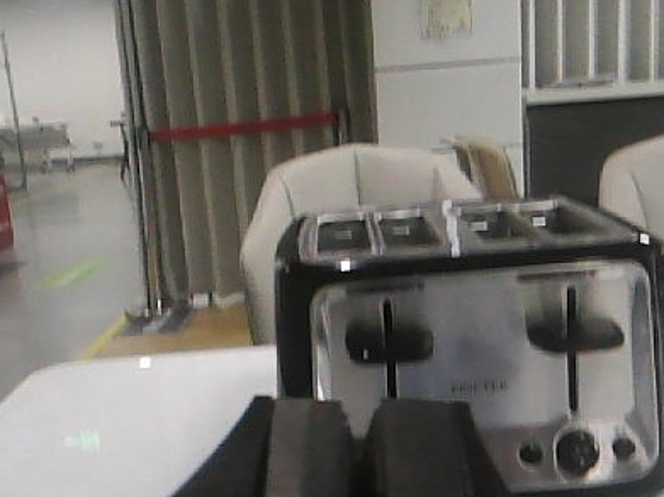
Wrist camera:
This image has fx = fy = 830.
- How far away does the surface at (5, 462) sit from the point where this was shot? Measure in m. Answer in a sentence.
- The estimated depth of the surface at (5, 462) from the camera is 0.688 m.
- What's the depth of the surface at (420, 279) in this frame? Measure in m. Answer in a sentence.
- The distance from the camera to the surface at (420, 279) is 0.509 m.
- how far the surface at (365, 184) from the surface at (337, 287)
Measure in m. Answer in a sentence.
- From the surface at (365, 184) to the surface at (337, 287) it is 1.057 m.
